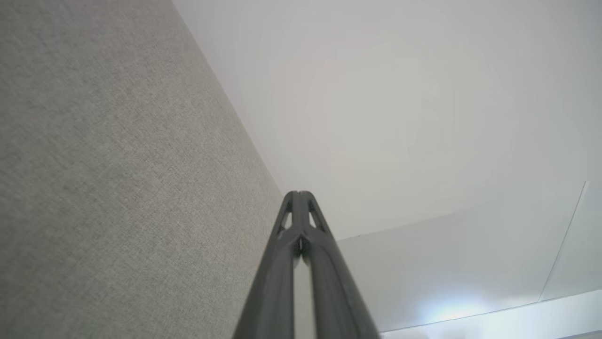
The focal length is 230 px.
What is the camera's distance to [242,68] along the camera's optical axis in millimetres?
543

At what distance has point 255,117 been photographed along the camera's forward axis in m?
0.614

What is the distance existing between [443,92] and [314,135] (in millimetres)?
326

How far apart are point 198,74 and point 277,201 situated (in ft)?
0.849

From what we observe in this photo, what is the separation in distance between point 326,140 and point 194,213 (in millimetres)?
474

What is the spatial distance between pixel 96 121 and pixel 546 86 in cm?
78.9

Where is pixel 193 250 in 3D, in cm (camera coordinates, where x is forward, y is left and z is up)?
(21.2, 9.8, -8.1)

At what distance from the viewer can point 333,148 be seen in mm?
666

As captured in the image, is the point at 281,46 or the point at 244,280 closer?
the point at 244,280

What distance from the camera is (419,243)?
0.866 meters

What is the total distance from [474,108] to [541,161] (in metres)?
0.287

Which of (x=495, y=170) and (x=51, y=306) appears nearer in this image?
(x=51, y=306)

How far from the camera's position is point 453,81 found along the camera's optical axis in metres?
0.511

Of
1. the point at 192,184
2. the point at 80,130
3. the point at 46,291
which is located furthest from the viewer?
the point at 192,184

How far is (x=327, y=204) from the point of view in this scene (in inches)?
31.30

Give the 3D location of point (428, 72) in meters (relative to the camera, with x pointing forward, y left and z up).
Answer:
(0.512, -0.290, 0.202)

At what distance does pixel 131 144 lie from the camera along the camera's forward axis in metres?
0.188

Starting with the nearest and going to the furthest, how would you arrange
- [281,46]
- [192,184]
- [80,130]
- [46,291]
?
[46,291], [80,130], [192,184], [281,46]

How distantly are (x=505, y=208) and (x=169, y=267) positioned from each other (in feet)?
3.097

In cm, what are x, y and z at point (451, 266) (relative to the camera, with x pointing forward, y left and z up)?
(91.7, -61.5, -41.9)

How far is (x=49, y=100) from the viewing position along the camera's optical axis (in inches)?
5.53

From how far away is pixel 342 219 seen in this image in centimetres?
83.8

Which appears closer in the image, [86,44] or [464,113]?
[86,44]
